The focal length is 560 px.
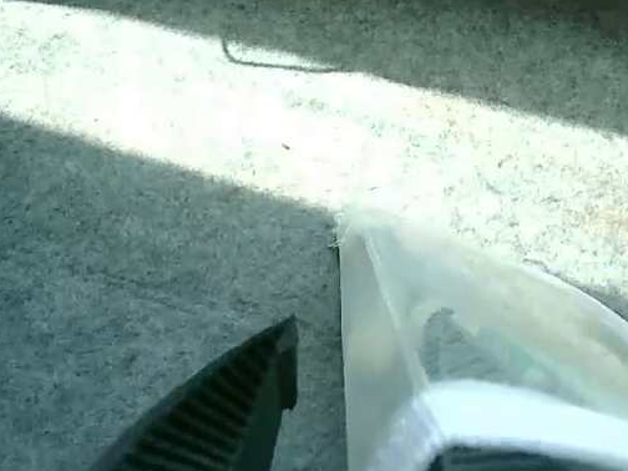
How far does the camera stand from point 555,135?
30.1 centimetres

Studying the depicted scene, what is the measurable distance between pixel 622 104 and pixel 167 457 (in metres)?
0.31

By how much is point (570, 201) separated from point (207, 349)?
0.649ft

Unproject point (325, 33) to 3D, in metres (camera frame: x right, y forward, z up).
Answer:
(0.007, 0.318, 0.113)

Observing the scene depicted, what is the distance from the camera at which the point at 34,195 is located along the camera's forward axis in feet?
0.95

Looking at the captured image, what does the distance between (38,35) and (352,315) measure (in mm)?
232

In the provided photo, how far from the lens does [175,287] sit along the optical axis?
277 mm

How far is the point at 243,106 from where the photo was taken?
30.5cm

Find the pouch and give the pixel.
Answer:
(484, 347)

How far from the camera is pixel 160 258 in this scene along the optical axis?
28.1cm

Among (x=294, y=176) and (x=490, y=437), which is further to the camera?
(x=294, y=176)

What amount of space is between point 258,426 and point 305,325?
0.547ft

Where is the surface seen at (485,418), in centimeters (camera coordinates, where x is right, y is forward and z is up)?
(2.9, 9.5, -3.1)

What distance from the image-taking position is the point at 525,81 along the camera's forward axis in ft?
1.02

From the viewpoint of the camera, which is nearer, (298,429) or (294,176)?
(298,429)

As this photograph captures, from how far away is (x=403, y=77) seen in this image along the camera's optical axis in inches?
12.22

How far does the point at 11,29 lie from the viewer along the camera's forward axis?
317mm

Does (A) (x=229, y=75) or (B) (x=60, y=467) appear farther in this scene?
(A) (x=229, y=75)
